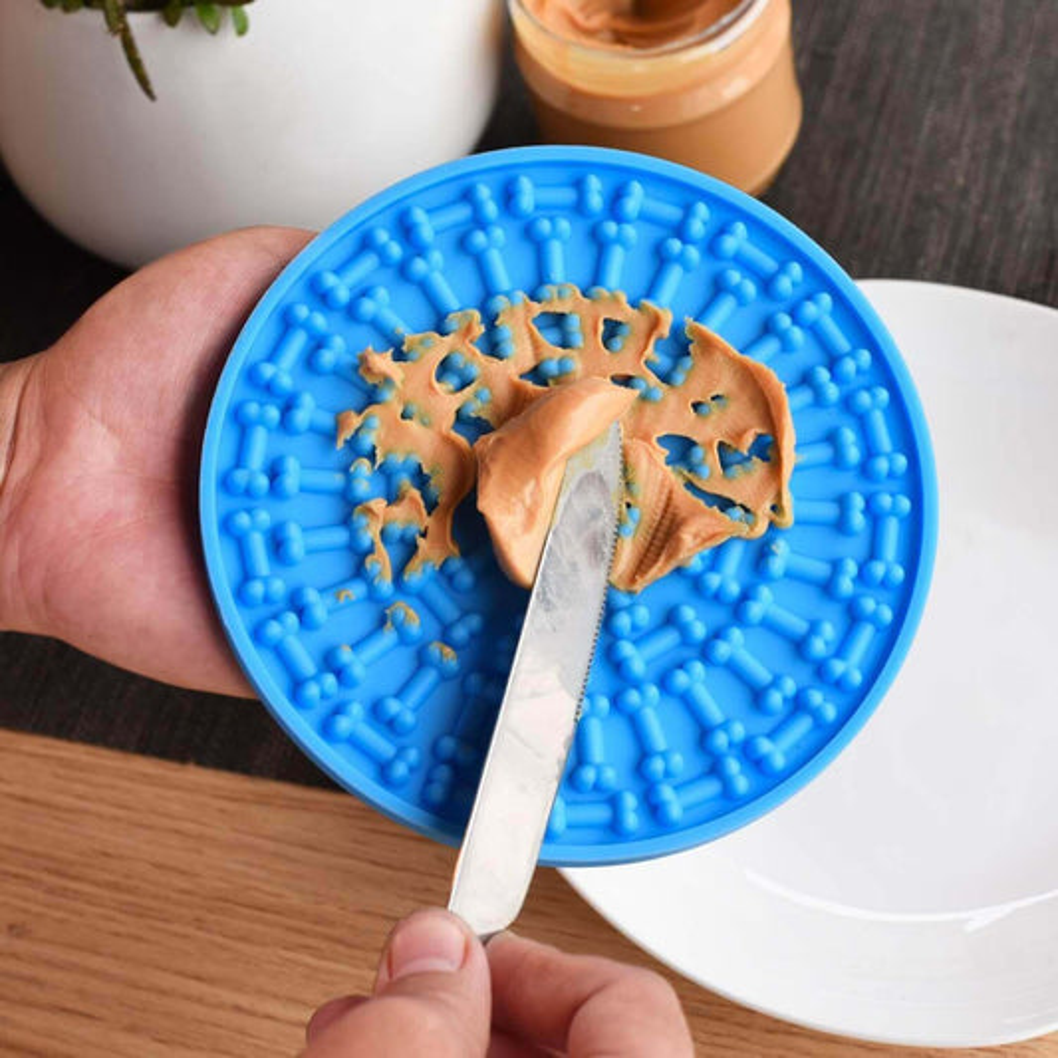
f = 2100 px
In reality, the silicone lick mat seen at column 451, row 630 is 155 millimeters wide.
